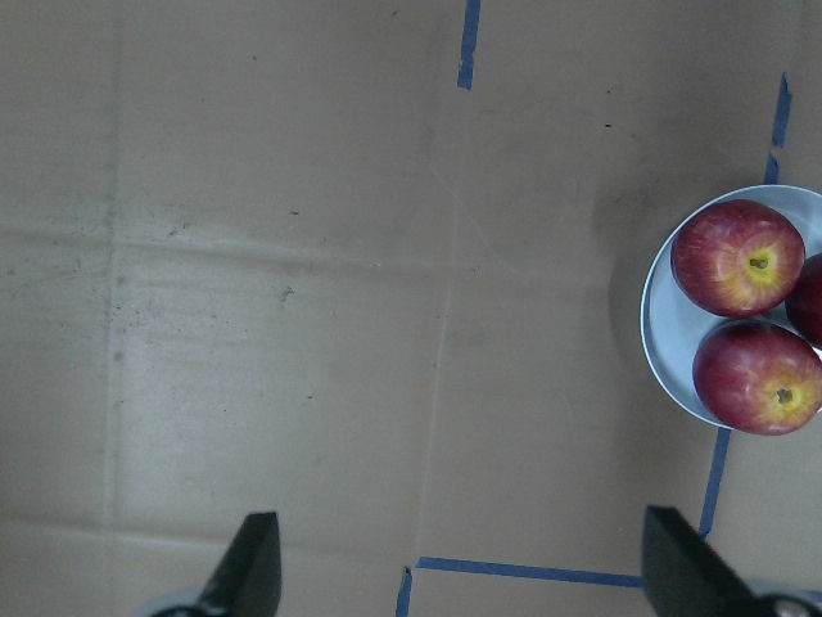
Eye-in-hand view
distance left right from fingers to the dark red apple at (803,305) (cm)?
Roughly 26.5 cm to the right.
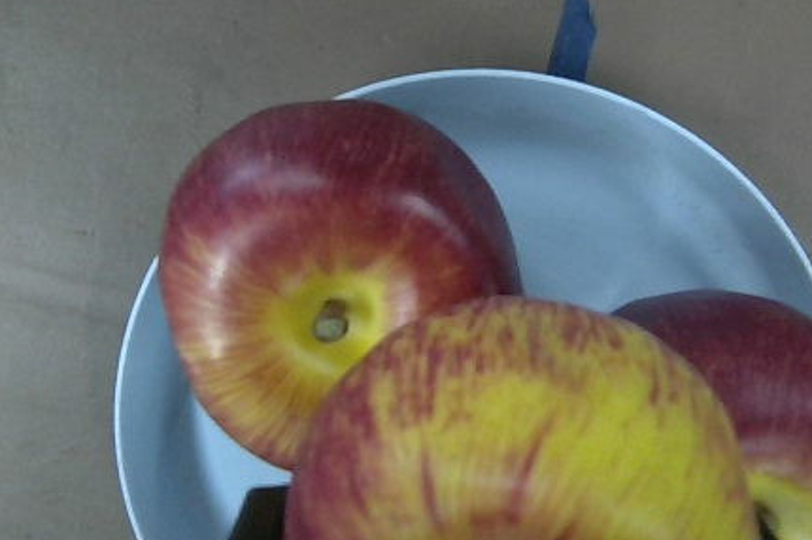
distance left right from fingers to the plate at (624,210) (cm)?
Roughly 3.8 cm to the right.
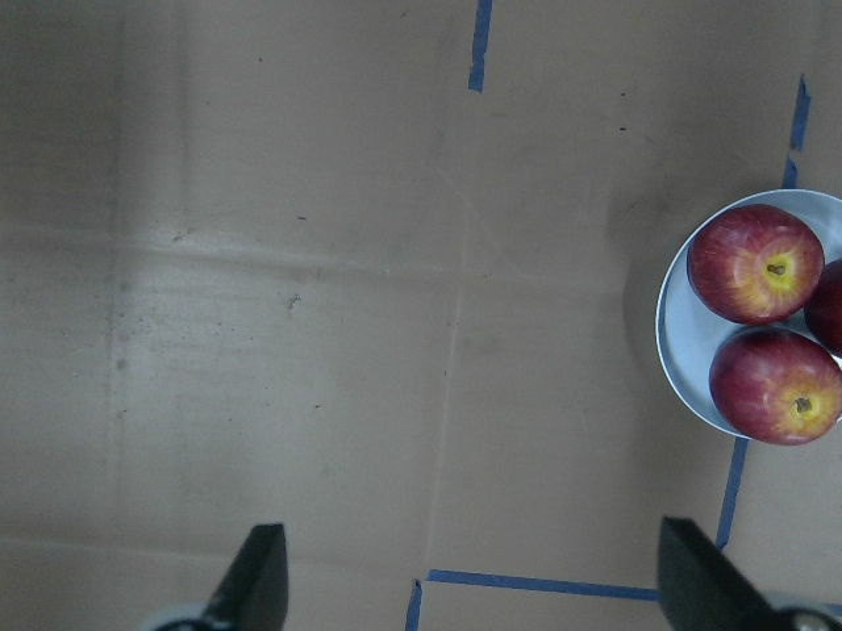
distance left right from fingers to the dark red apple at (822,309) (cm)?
Roughly 26.4 cm to the right.
